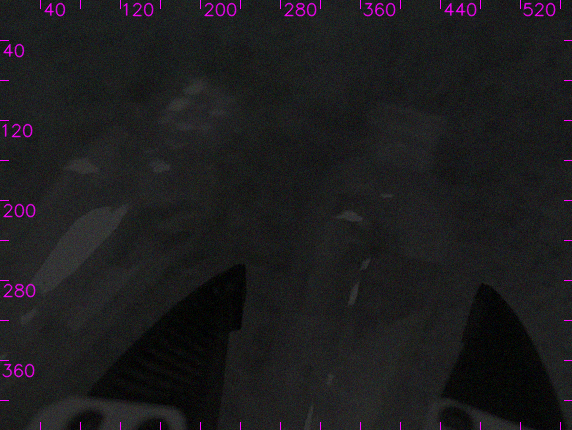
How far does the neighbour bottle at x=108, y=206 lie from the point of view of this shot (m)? 0.132 m
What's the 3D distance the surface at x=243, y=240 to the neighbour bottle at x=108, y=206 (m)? 0.045 m
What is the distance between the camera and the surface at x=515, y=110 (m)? 0.132 m
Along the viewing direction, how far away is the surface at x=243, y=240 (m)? 0.140 m
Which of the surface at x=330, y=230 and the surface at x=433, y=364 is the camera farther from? the surface at x=433, y=364
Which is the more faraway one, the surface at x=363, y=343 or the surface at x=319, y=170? the surface at x=363, y=343
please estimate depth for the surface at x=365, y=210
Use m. 0.140 m
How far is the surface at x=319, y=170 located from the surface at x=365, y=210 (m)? 0.022 m
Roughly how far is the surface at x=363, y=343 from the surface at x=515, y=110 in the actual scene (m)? 0.099 m
